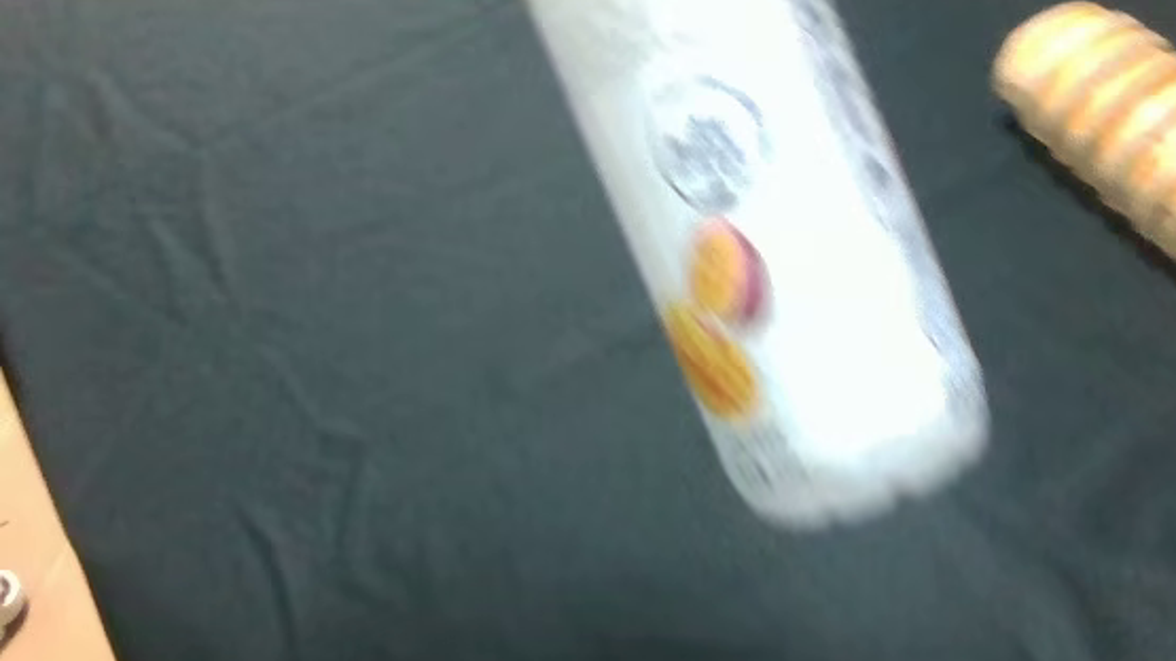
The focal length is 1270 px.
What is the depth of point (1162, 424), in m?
0.423
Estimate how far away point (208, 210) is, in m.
0.528
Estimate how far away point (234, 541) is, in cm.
43.4
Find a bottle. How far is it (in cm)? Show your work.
Position in the image: (700, 49)
Opposite edges: (624, 226), (877, 118)
Apparent size = sqrt((877 - 624)^2 + (226 - 118)^2) = 275 px
True size: about 4.6 cm
Distance = focal length * true size / apparent size = 1270 * 4.6 / 275 = 21.2 cm
